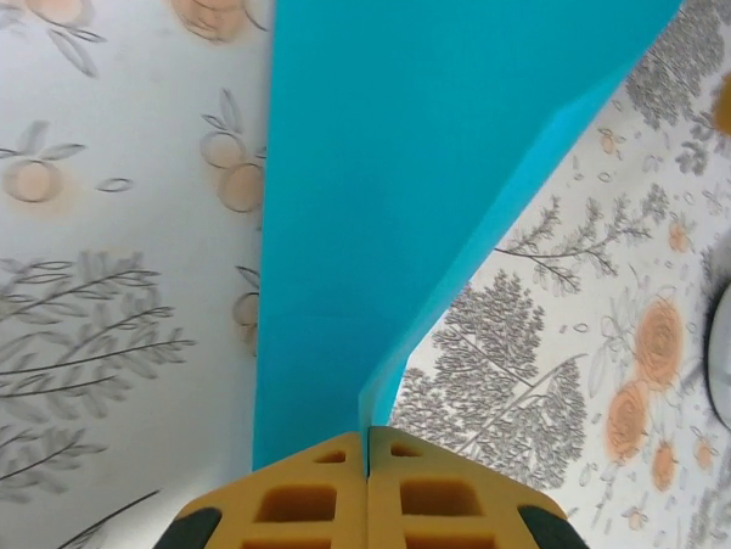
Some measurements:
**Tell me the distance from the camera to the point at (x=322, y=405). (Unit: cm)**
10.4

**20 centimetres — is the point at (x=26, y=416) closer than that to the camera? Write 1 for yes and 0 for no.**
1

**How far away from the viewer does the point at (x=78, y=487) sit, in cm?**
9.5

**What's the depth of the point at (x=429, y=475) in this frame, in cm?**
7.2

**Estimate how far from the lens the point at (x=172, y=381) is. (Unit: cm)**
10.5

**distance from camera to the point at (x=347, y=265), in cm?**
10.6

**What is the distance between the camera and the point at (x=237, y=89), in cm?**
11.5

